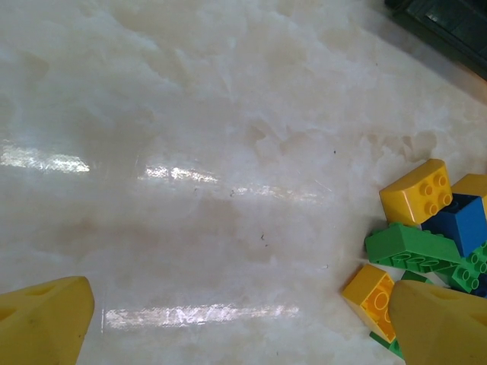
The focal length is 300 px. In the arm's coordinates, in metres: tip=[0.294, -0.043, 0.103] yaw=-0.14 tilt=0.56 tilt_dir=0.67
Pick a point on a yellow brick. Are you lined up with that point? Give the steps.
Yellow brick: pixel (420, 194)
Where the gripper would land: (179, 234)
Error right in the image: about 0.173 m
Error up in the image: about 0.020 m
Image right, in the arm's axes = (cos(yaw), sin(yaw)) = (cos(-0.14), sin(-0.14)) = (0.990, -0.140)
Image up, in the arm's axes = (-sin(yaw), cos(yaw)) = (0.140, 0.990)
Move = error right * image right + error up * image up = 0.173 * (0.990, -0.140) + 0.020 * (0.140, 0.990) = (0.174, -0.004) m
New position = tip + move = (0.294, -0.043) + (0.174, -0.004) = (0.468, -0.047) m
Distance to move = sqrt(0.174^2 + (-0.004)^2) = 0.174 m
Lined up (within 0.02 m)? 0.174 >= 0.02, so no
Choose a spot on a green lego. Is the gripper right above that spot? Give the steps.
Green lego: pixel (399, 246)
Where the gripper would land: (179, 234)
Error right in the image: about 0.143 m
Error up in the image: about -0.014 m
Image right, in the arm's axes = (cos(yaw), sin(yaw)) = (cos(-0.14), sin(-0.14)) = (0.990, -0.140)
Image up, in the arm's axes = (-sin(yaw), cos(yaw)) = (0.140, 0.990)
Move = error right * image right + error up * image up = 0.143 * (0.990, -0.140) + (-0.014) * (0.140, 0.990) = (0.140, -0.034) m
New position = tip + move = (0.294, -0.043) + (0.140, -0.034) = (0.434, -0.077) m
Distance to move = sqrt(0.140^2 + (-0.034)^2) = 0.144 m
Lined up (within 0.02 m)? 0.144 >= 0.02, so no
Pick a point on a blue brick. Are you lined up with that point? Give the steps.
Blue brick: pixel (460, 220)
Where the gripper would land: (179, 234)
Error right in the image: about 0.205 m
Error up in the image: about 0.001 m
Image right, in the arm's axes = (cos(yaw), sin(yaw)) = (cos(-0.14), sin(-0.14)) = (0.990, -0.140)
Image up, in the arm's axes = (-sin(yaw), cos(yaw)) = (0.140, 0.990)
Move = error right * image right + error up * image up = 0.205 * (0.990, -0.140) + 0.001 * (0.140, 0.990) = (0.203, -0.028) m
New position = tip + move = (0.294, -0.043) + (0.203, -0.028) = (0.497, -0.071) m
Distance to move = sqrt(0.203^2 + (-0.028)^2) = 0.205 m
Lined up (within 0.02 m)? 0.205 >= 0.02, so no
